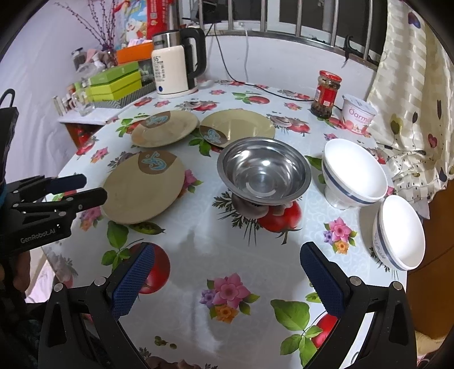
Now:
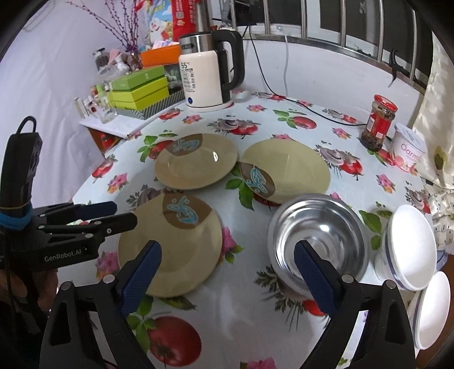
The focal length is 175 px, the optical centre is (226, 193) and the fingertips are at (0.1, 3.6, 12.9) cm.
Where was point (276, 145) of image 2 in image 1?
[230, 113]
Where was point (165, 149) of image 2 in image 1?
[139, 124]
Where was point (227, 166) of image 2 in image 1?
[189, 129]
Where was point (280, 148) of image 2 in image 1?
[233, 114]
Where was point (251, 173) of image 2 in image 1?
[208, 131]
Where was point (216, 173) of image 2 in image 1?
[180, 134]
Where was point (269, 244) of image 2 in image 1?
[220, 170]
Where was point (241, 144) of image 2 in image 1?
[202, 116]
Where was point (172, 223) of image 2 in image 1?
[145, 172]
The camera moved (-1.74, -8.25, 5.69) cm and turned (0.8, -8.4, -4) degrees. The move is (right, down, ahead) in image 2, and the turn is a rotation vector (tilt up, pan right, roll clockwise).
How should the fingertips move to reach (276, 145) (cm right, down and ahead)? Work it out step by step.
Match in image 1: (230, 113)
Lens distortion: too large to triangulate
Estimated depth ~ 30.4 cm
Right of the camera ~ 9.2 cm
Down from the camera ~ -8.8 cm
From the fingertips = (right, down, depth) - fingertips = (9.2, -8.8, 30.4) - (0.1, 3.6, 12.9) = (9.1, -12.4, 17.5) cm
Between the fingers? no
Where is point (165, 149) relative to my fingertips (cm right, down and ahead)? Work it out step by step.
Match in image 1: (139, 124)
Lens distortion: too large to triangulate
Estimated depth ~ 32.2 cm
Right of the camera ~ -12.1 cm
Down from the camera ~ -8.6 cm
From the fingertips = (right, down, depth) - fingertips = (-12.1, -8.6, 32.2) - (0.1, 3.6, 12.9) = (-12.2, -12.2, 19.3) cm
Between the fingers? no
